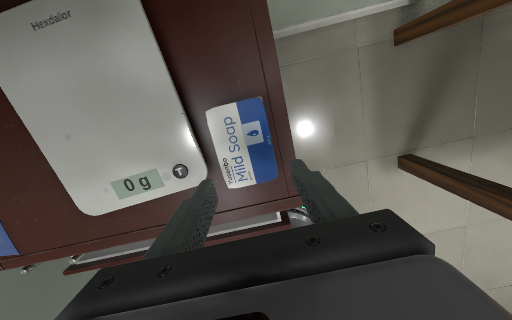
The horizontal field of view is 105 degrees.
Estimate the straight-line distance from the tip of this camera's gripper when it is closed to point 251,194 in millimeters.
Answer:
82

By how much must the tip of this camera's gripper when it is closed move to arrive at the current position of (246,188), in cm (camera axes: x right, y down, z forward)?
(-1.0, 1.7, 7.6)

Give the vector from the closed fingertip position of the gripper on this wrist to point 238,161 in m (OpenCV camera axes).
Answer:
(-0.016, -0.018, 0.030)

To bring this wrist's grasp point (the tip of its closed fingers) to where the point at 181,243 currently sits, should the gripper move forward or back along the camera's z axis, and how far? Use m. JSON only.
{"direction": "back", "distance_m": 0.081}

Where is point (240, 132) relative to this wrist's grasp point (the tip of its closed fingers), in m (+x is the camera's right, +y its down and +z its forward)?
(-0.013, -0.048, 0.021)

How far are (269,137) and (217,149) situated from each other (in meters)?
0.056

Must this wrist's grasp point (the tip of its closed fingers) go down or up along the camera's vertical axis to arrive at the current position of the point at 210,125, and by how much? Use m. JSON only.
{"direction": "up", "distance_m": 0.055}

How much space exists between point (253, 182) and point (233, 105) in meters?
0.085

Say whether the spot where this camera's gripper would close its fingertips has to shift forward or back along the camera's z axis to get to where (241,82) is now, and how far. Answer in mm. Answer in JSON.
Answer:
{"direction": "forward", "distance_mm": 39}

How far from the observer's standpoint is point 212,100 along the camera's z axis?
0.228m

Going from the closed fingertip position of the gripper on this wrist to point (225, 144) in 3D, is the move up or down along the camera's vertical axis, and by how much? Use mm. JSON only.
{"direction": "up", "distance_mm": 36}

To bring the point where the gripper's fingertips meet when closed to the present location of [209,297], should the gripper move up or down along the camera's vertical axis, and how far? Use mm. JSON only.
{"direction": "down", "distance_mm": 17}

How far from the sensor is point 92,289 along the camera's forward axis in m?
0.066

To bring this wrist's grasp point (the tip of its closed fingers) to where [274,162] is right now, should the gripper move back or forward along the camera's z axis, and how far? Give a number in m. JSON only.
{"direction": "forward", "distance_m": 0.031}

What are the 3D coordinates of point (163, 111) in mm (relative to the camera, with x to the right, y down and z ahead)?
(-99, -52, 213)

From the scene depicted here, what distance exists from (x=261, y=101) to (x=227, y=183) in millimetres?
95

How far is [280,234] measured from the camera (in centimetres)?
7.1

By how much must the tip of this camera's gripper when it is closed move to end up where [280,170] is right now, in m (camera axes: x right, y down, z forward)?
(0.034, -0.006, 0.069)

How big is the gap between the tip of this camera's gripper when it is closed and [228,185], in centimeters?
4.8

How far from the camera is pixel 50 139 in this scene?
22.0cm
